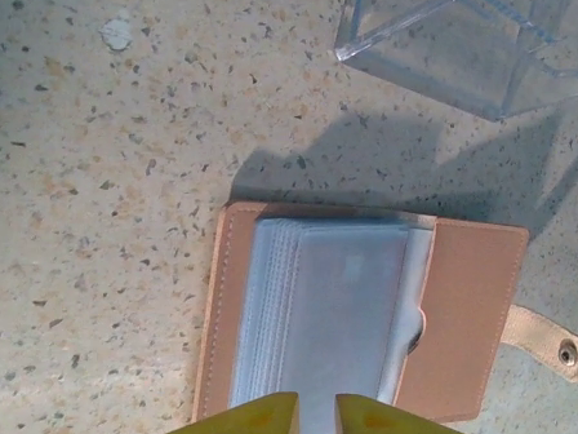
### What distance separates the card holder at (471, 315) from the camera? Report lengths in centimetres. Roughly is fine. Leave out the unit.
23

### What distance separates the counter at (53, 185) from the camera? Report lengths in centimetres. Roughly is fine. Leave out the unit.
14

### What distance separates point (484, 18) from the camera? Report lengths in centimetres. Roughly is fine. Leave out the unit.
22

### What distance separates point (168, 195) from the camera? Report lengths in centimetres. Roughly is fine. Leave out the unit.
16

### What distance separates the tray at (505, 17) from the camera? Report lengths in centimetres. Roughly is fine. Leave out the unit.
22

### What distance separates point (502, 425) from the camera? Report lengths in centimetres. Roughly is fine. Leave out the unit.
32

